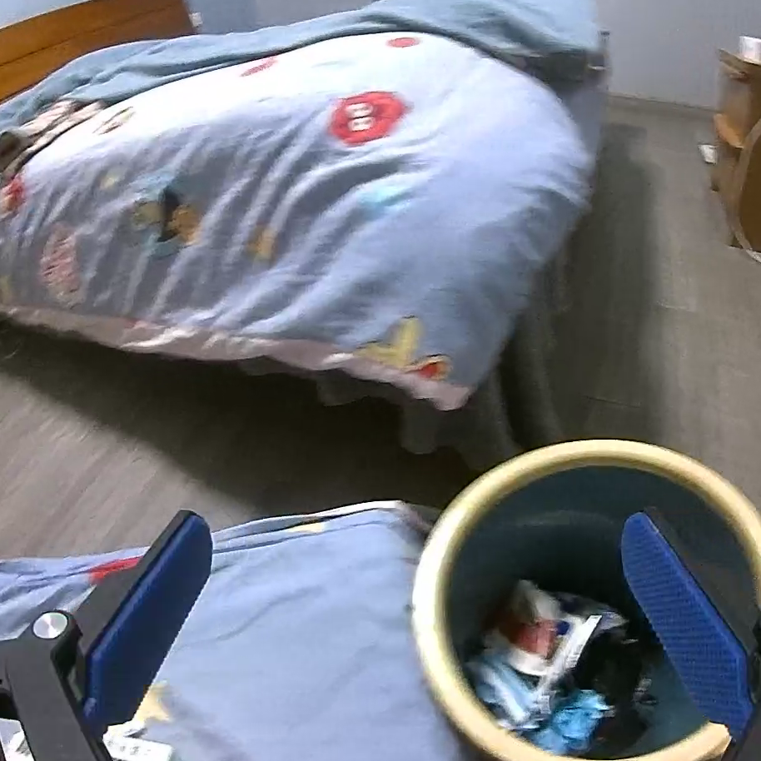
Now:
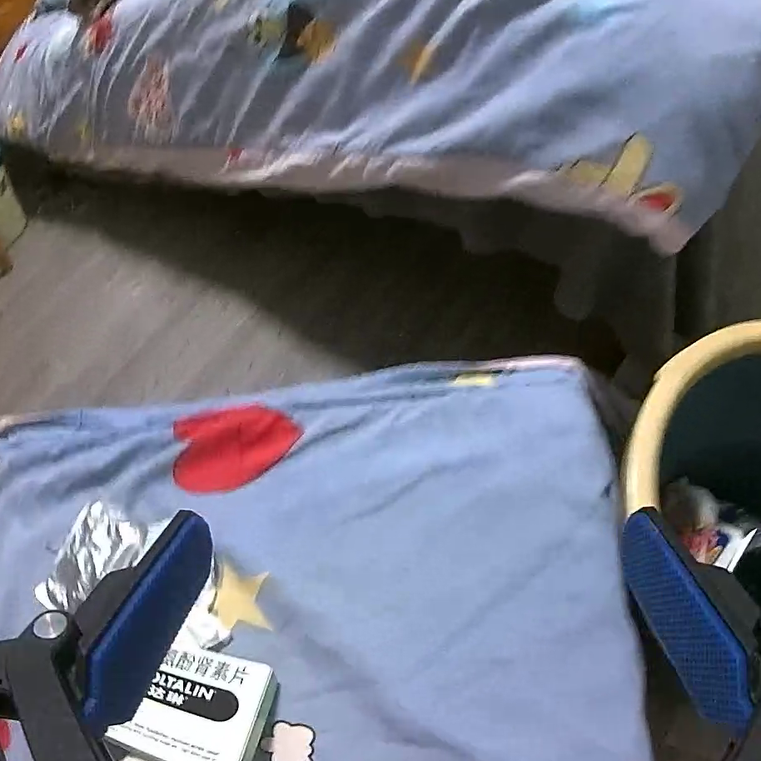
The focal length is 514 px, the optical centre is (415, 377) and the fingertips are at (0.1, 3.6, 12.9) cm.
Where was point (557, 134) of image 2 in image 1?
[354, 320]
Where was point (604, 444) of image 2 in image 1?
[408, 570]
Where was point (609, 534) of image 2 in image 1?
[409, 642]
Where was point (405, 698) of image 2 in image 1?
out of view
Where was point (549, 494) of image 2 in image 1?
[362, 614]
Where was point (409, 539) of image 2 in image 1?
[263, 652]
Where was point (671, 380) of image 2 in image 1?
[457, 513]
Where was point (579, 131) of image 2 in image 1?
[369, 317]
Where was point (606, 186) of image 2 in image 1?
[390, 362]
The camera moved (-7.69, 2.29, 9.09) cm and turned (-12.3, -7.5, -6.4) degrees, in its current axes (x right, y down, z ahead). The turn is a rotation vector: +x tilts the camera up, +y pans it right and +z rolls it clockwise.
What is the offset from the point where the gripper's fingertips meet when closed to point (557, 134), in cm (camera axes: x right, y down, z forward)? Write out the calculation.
Same point in image 1: (354, 320)
Lens distortion: too large to triangulate
Depth by eye: about 29.3 cm
Right of the camera: about 9.1 cm
Down from the camera: about -15.6 cm
From the fingertips = (right, down, depth) - fingertips = (9.1, -15.6, 29.3) - (0.1, 3.6, 12.9) = (9.0, -19.2, 16.4) cm
Between the fingers? no
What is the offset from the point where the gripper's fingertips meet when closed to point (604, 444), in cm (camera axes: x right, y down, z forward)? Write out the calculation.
Same point in image 1: (408, 570)
Lens distortion: too large to triangulate
Depth by eye: about 29.0 cm
Right of the camera: about 11.2 cm
Down from the camera: about 4.0 cm
From the fingertips = (right, down, depth) - fingertips = (11.2, 4.0, 29.0) - (0.1, 3.6, 12.9) = (11.1, 0.4, 16.1) cm
Between the fingers? no
